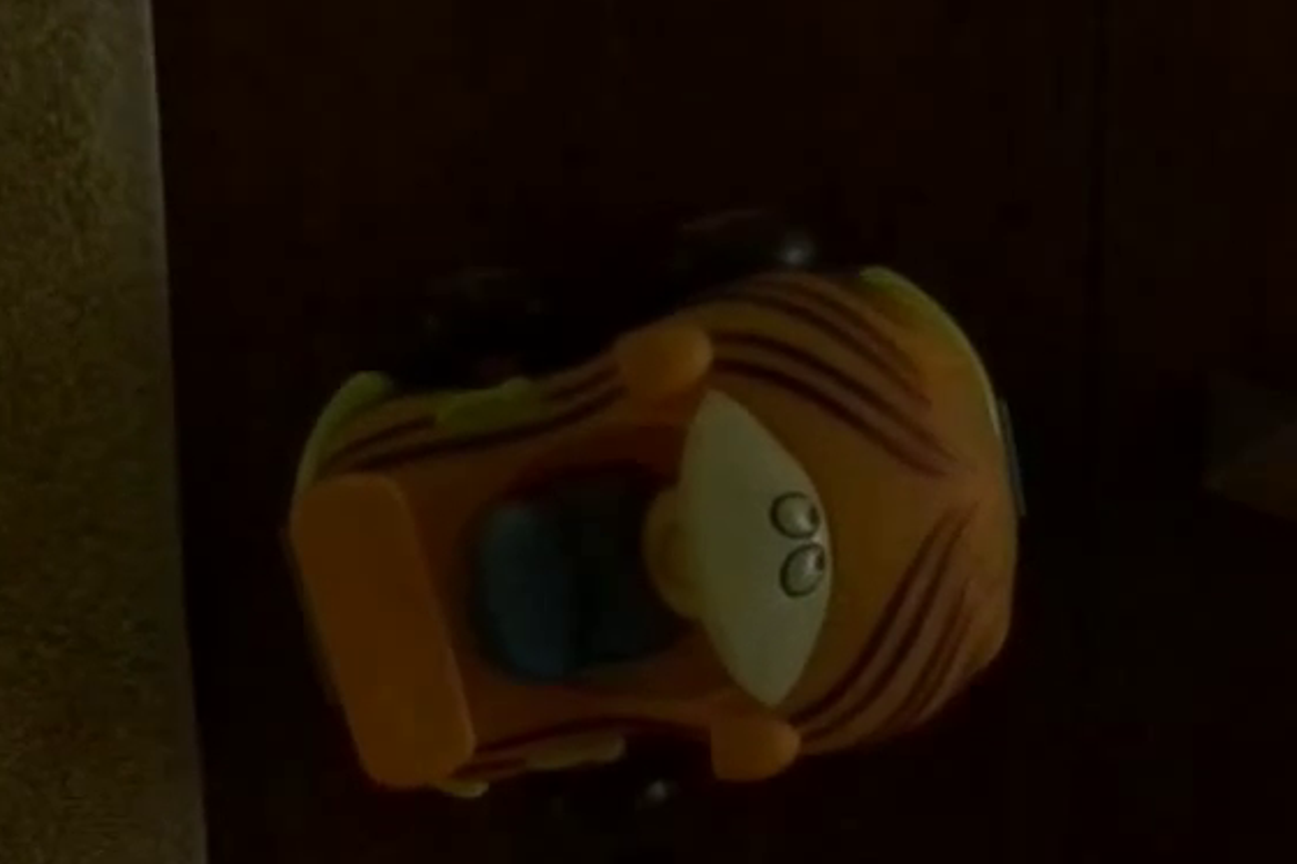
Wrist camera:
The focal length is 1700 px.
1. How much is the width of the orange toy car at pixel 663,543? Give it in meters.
The orange toy car at pixel 663,543 is approximately 0.069 meters in width.
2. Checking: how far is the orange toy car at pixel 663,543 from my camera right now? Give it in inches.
Measured from the camera, the orange toy car at pixel 663,543 is 10.3 inches away.
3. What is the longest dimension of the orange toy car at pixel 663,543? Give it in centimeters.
Based on the photo, the length of the orange toy car at pixel 663,543 is estimated at 11.4 centimeters.
